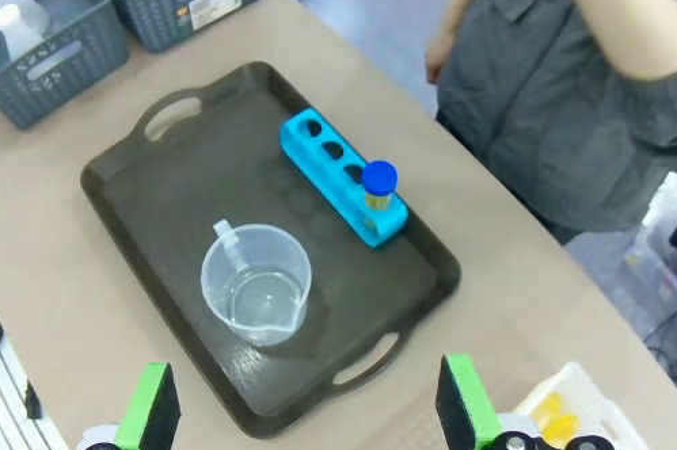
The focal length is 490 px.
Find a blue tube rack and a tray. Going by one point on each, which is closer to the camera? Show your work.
Blue tube rack: pixel (319, 152), depth ≈ 53.5 cm
Tray: pixel (216, 166), depth ≈ 59.3 cm
Comparison: 53.5 < 59.3
Closer: blue tube rack
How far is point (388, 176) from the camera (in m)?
0.455
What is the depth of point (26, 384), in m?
0.619
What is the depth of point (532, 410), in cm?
41.5
